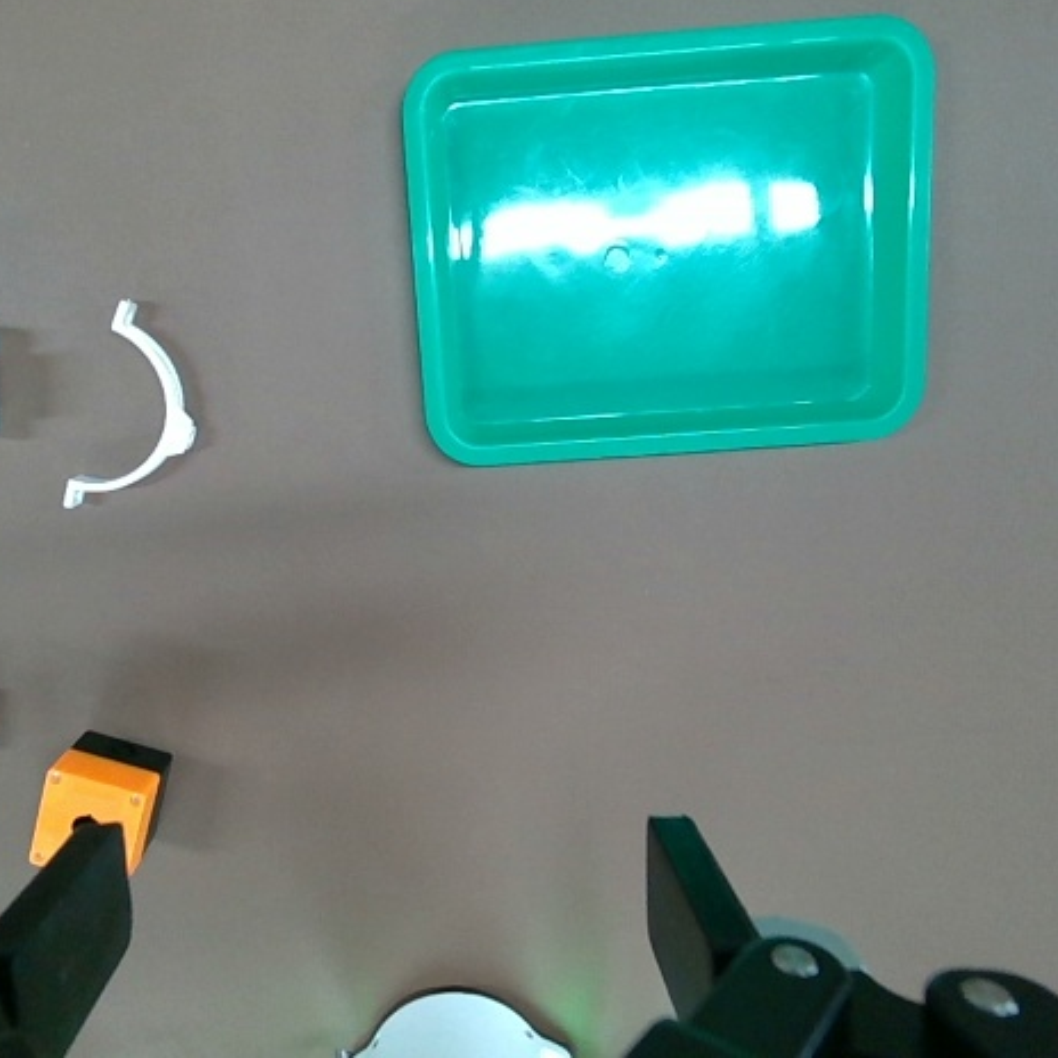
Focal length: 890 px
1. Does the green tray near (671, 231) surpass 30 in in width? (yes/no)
no
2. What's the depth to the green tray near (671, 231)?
59 cm
